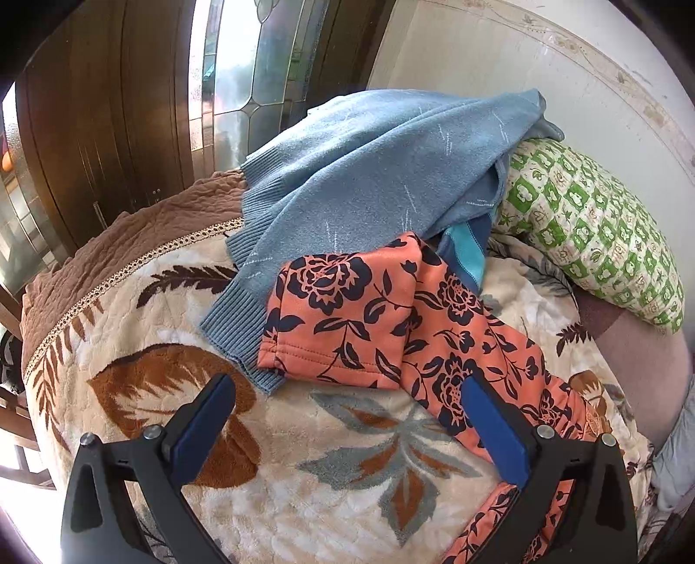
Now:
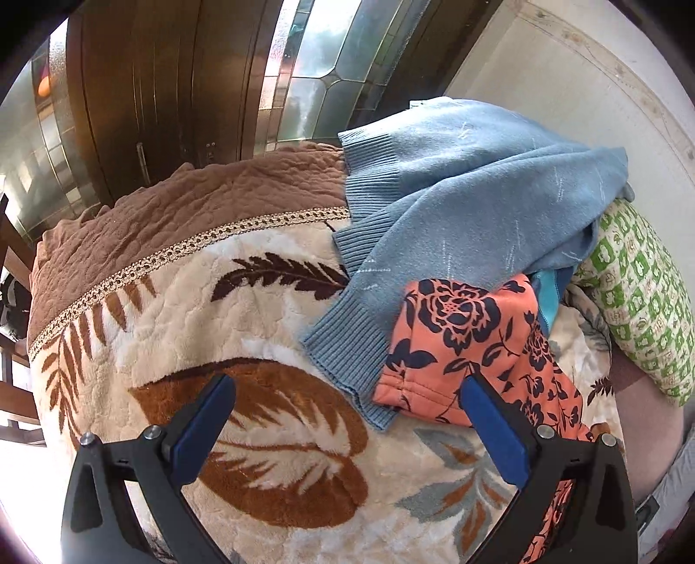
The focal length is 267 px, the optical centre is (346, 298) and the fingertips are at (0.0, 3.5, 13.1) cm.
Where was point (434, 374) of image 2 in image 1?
[304, 335]
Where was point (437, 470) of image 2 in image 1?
[339, 433]
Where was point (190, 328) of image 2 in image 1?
[122, 328]
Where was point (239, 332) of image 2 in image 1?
[155, 326]
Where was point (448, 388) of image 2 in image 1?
[322, 346]
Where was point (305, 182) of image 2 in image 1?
[211, 206]
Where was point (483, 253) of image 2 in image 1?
[372, 224]
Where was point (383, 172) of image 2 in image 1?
[271, 179]
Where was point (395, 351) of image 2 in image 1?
[268, 320]
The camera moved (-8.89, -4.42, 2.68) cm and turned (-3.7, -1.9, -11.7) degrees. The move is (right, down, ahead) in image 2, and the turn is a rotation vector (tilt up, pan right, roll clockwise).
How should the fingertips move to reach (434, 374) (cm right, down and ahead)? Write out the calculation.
In image 1: (304, 335)
Lens distortion: small
Without the rotation = (304, 335) rotated by (3.7, 1.9, 11.7) degrees = (308, 309)
Parallax in x = 308 − 434 = -126 px
Pixels from centre = 308 − 346 = -38 px
Depth = (focal length × move right − pixels from centre × move ahead) / parallax = (267 × (-8.89) − (-38) × 2.68) / (-126) = (-2373.63 − (-101.84)) / (-126) = -2271.79 / (-126) = 18.0 cm
Right of the camera ≈ 6.3 cm
Down from the camera ≈ 5.5 cm
Offset = (right, down, depth) − fingertips = (6.3, 5.5, 18.0) − (0.0, 3.5, 13.1) = (6.3, 2.0, 4.9) cm
Between the fingers? no
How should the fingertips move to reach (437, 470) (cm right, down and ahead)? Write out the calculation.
In image 1: (339, 433)
Lens distortion: too large to triangulate
Depth ≈ 17.0 cm
Right of the camera ≈ 7.2 cm
Down from the camera ≈ 13.6 cm
Offset = (right, down, depth) − fingertips = (7.2, 13.6, 17.0) − (0.0, 3.5, 13.1) = (7.2, 10.1, 3.9) cm
Between the fingers? no
